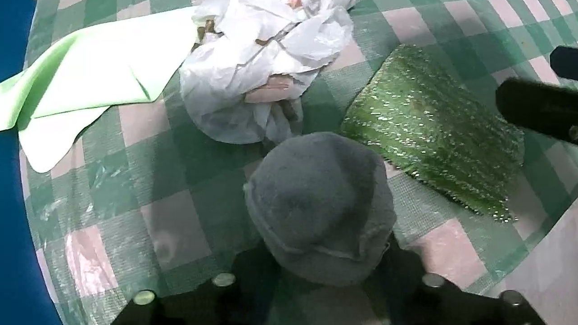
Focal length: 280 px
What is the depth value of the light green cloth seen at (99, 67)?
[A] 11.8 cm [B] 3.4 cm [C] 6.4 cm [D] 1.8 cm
[A]
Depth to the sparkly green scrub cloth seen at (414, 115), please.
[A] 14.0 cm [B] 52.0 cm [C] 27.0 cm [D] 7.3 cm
[A]
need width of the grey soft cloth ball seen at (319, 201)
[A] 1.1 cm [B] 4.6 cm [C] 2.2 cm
[B]
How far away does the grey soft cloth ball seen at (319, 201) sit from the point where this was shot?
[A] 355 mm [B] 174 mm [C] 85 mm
[C]
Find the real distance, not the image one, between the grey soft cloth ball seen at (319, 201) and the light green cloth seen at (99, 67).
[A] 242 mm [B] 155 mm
[B]
